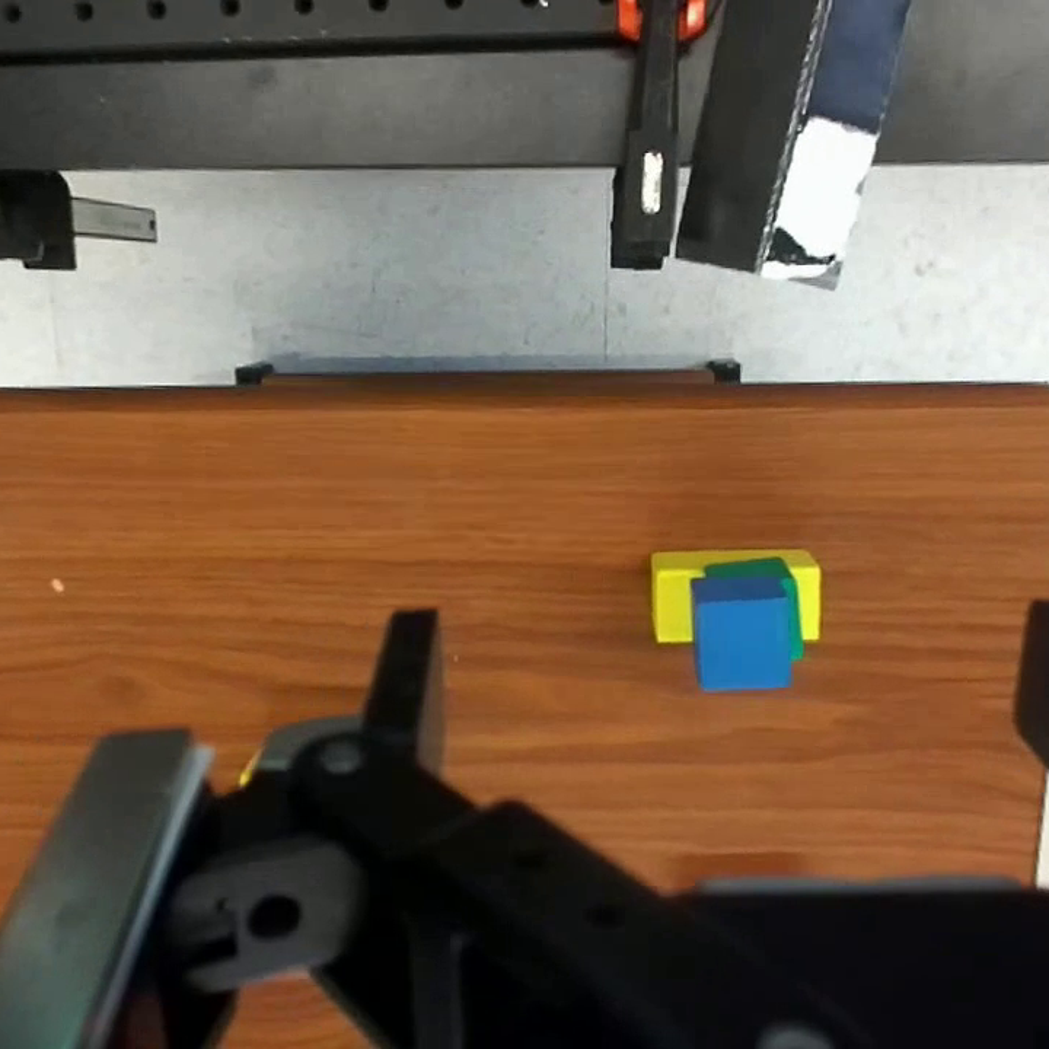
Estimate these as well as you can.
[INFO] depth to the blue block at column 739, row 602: 35.6cm
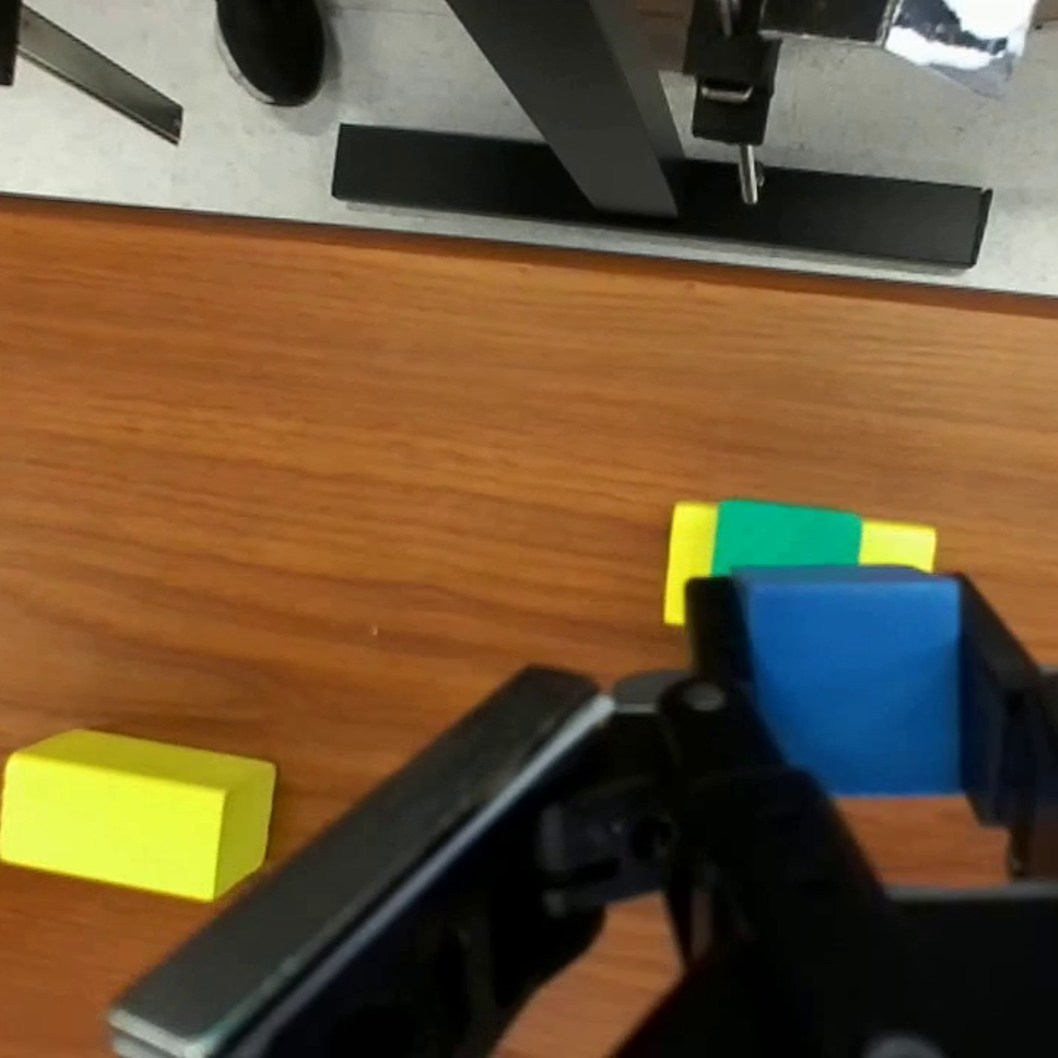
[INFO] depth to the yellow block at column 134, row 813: 27.1cm
